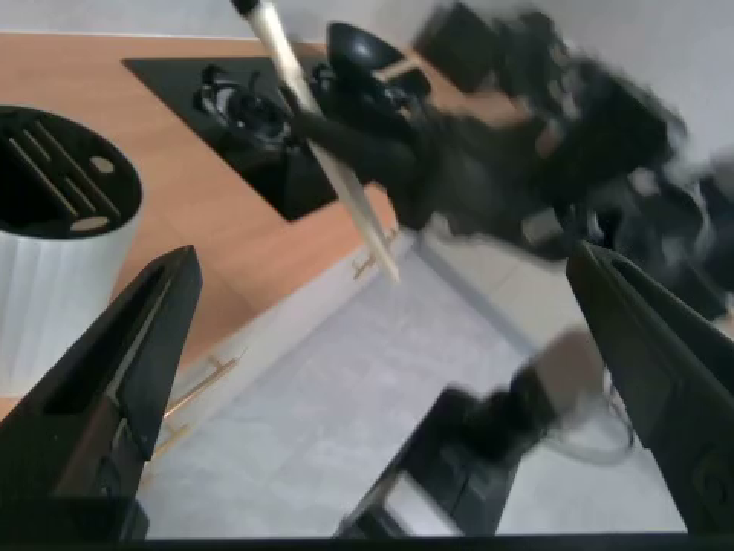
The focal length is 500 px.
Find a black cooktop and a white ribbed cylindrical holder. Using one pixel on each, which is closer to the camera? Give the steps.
Black cooktop: at (245, 114), depth ≈ 94.3 cm
White ribbed cylindrical holder: at (0, 262), depth ≈ 30.4 cm
Compare the depths: 30.4 < 94.3
Closer to the camera: white ribbed cylindrical holder
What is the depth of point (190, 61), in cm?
99.0
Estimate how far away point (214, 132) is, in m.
0.865
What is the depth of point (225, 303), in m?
0.626
